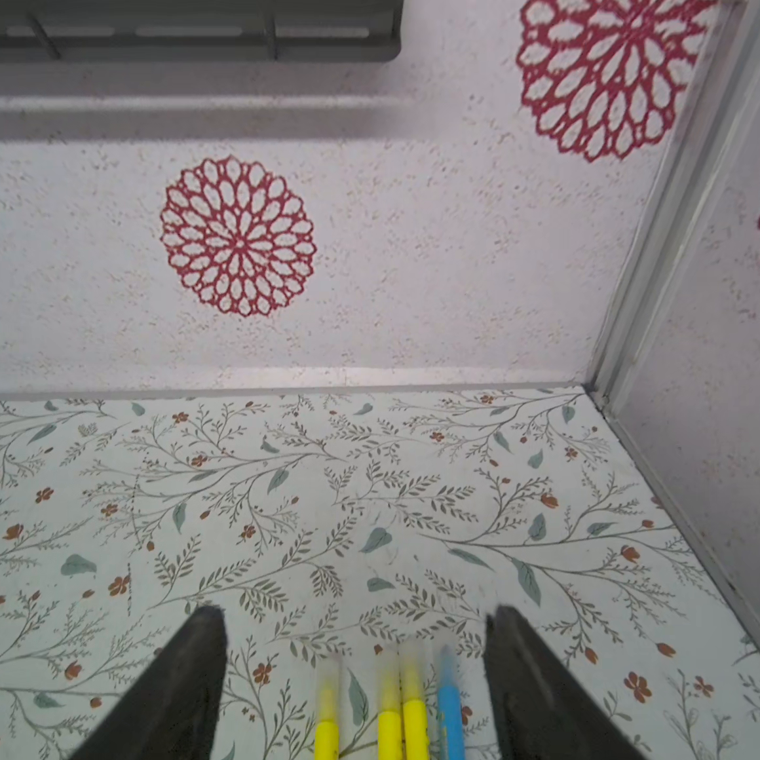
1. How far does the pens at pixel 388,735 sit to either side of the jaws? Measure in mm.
Relative to the jaws, the side-to-side position of the pens at pixel 388,735 is 19 mm right.
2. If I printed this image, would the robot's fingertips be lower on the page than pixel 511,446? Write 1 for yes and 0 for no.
1.
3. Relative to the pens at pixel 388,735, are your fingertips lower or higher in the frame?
In the frame, the fingertips appear higher than the pens at pixel 388,735.
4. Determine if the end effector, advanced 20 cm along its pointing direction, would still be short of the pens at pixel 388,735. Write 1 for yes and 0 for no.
0
